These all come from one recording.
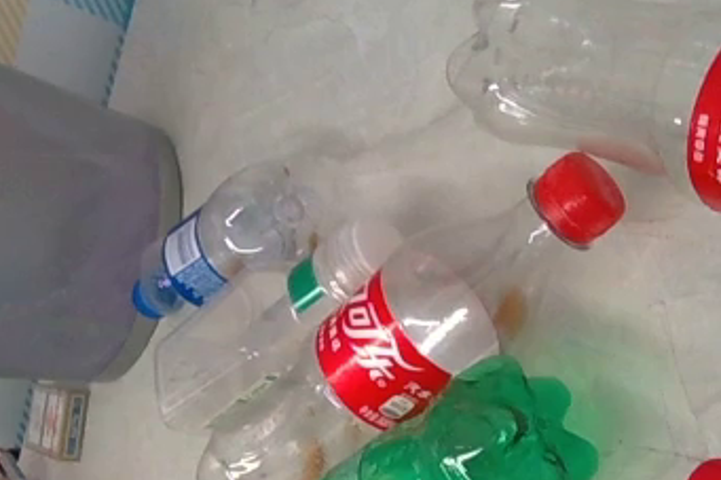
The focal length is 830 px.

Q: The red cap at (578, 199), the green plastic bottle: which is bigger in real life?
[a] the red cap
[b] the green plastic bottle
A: b
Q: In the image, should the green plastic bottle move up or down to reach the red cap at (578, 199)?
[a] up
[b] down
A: a
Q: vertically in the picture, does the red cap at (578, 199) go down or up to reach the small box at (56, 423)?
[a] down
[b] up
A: a
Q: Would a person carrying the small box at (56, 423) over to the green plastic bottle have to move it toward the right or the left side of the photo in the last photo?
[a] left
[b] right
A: b
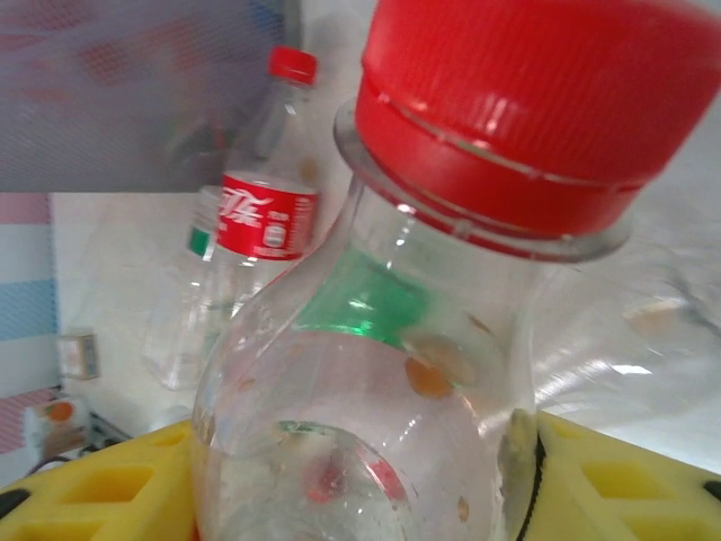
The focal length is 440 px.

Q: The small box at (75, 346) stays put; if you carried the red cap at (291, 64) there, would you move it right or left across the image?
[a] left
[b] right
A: a
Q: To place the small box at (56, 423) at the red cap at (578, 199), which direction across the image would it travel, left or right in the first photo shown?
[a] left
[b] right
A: b
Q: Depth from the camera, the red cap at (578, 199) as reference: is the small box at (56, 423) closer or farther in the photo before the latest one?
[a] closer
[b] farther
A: b
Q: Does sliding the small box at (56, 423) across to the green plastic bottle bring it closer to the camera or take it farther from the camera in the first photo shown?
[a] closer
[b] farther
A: a
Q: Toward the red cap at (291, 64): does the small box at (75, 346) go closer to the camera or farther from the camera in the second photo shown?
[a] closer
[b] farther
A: a
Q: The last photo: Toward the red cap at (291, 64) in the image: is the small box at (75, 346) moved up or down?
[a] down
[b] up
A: b
